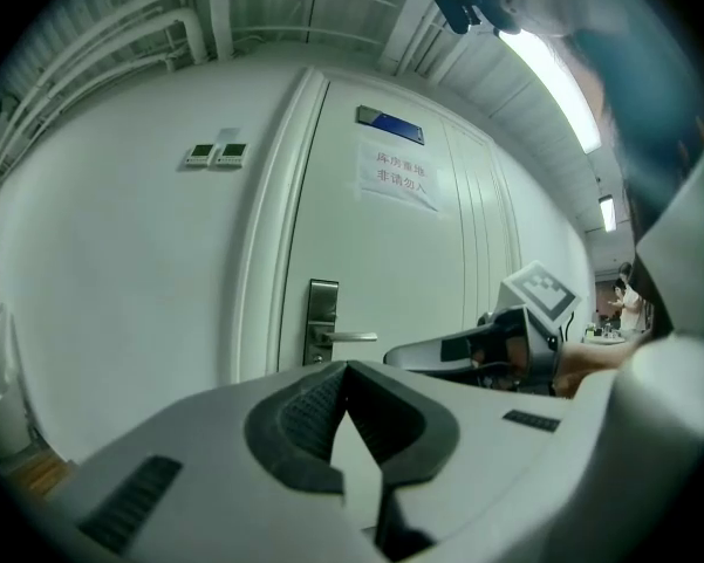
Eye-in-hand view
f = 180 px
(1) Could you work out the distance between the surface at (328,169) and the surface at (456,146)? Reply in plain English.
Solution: Around 66.8 cm.
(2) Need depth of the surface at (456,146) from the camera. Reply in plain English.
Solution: Approximately 64.1 cm.
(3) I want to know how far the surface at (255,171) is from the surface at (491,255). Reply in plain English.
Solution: Looks like 88.4 cm.
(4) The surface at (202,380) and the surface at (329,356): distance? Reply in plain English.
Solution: I get 33.2 cm.
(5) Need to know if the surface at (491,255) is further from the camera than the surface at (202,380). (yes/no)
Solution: Yes
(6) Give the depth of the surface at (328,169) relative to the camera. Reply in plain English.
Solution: 45.4 cm from the camera.
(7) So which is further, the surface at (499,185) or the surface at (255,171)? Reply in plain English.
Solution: The surface at (499,185) is farther.
